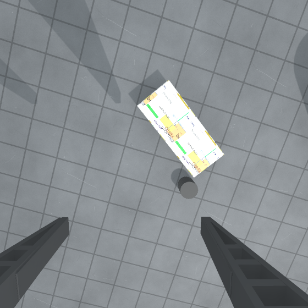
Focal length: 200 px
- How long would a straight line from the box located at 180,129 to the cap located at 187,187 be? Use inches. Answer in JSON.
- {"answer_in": 2.8}
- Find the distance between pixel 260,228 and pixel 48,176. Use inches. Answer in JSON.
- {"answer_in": 11.6}
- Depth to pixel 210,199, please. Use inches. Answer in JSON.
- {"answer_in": 10.6}
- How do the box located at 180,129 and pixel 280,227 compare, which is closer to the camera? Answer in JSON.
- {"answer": "box located at 180,129"}
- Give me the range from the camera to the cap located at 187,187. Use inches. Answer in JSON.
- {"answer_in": 9.5}
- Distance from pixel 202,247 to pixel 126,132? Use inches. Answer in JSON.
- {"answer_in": 7.4}
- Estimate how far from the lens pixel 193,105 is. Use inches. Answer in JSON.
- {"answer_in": 9.8}
